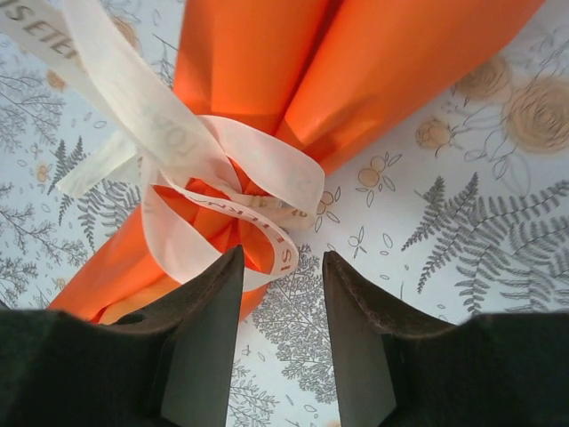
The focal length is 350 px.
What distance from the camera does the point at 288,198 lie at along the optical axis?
155mm

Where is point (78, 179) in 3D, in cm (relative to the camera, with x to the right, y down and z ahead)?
(-16.9, -2.7, 28.3)

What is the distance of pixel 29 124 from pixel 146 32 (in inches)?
5.32

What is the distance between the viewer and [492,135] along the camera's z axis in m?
0.20

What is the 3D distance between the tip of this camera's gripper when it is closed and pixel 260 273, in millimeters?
33

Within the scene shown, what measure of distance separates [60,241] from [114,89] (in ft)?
0.71

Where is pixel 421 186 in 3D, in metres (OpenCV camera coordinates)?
(0.081, -0.015, 0.209)

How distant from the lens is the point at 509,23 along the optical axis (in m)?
0.14

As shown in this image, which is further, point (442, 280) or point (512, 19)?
point (442, 280)

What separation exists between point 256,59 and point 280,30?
0.048 ft

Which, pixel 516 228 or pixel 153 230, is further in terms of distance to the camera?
pixel 516 228

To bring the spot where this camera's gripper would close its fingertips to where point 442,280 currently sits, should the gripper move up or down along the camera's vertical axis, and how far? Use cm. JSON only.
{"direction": "down", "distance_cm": 2.2}

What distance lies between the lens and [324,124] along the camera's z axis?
0.15m

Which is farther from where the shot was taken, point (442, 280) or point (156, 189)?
point (442, 280)

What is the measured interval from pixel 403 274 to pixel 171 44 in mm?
224

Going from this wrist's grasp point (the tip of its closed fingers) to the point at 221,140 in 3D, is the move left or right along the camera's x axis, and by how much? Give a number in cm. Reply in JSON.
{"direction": "left", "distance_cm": 2.8}

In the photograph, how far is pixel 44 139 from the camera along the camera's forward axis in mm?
290

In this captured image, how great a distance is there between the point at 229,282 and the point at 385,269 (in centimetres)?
13.7

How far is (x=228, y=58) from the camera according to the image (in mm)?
146

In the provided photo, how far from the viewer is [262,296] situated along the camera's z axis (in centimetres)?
22.4

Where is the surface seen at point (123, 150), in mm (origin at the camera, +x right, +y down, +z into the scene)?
(-126, -47, 268)

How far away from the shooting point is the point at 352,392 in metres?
0.08

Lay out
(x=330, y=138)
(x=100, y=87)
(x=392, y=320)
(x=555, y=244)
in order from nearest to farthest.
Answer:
(x=392, y=320)
(x=100, y=87)
(x=330, y=138)
(x=555, y=244)

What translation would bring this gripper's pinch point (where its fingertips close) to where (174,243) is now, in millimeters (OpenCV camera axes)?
(-53, -4, 23)

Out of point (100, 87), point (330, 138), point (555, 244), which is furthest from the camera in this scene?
point (555, 244)

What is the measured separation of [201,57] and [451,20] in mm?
103

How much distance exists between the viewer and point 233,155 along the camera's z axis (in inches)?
6.35
